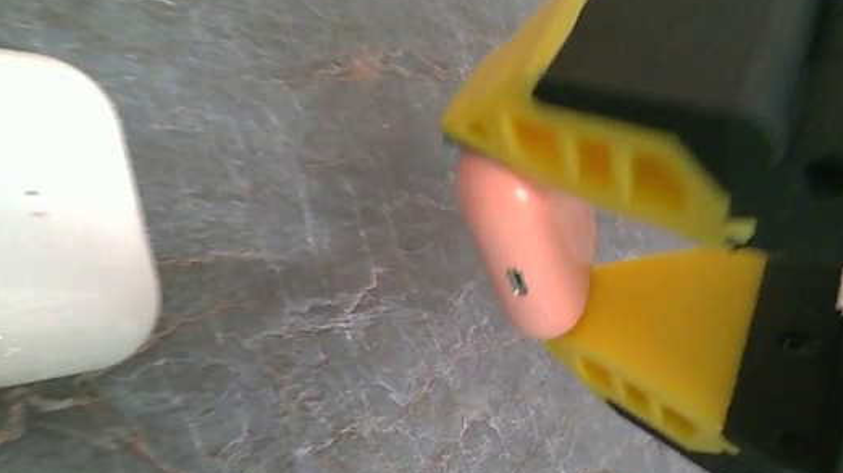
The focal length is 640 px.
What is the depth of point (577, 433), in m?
0.264
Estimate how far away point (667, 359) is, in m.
0.155
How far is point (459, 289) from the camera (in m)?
0.225
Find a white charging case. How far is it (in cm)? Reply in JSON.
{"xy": [12, 268], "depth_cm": 10.1}
